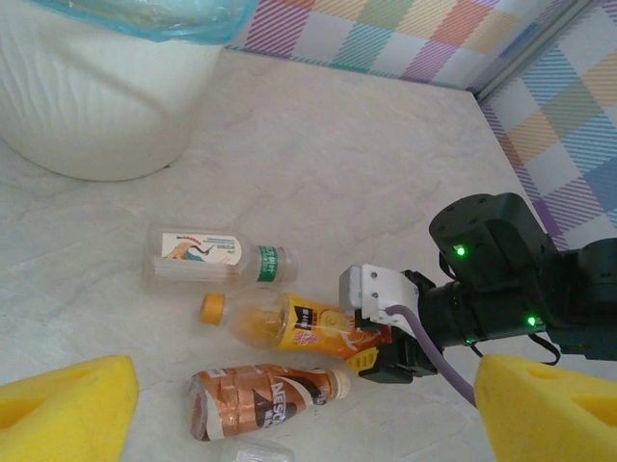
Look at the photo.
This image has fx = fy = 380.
**If you spun the picture half a turn, which of the brown bottle at (261, 399) or the orange bottle at (294, 327) would sit higher in the frame?**
the brown bottle

**Someone sharing the camera's viewpoint is told to glance toward the white-labelled bottle at (207, 253). With 12 o'clock straight ahead, should they glance nearer 9 o'clock or 3 o'clock?**
9 o'clock

**If you cut the photo in half but wanted to keep the white-labelled bottle at (207, 253), which half would you keep, right or left?**
left

